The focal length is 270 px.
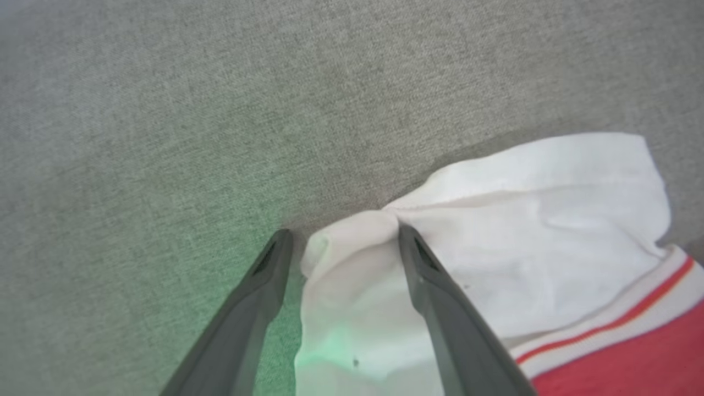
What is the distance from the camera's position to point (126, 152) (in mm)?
94

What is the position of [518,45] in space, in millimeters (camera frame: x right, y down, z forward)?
(57, -50, 89)

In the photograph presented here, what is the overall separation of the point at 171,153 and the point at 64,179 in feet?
0.137

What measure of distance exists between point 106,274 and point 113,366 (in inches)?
1.50

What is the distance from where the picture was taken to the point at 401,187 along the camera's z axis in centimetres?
9.2

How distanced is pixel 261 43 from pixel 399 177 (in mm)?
65

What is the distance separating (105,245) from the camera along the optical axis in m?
0.095

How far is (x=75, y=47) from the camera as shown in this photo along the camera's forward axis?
0.296ft

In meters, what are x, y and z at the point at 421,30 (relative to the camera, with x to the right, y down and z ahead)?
(0.024, -0.054, 0.089)

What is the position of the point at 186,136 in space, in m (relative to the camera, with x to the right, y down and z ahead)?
(-0.058, -0.019, 0.093)

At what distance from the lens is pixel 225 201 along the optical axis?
9.6 centimetres

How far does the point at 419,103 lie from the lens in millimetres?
91

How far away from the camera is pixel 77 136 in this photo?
0.303ft

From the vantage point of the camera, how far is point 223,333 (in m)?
0.061

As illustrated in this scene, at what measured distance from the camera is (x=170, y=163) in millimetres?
94

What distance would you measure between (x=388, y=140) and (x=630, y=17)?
99 mm

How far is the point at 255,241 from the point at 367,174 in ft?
0.156
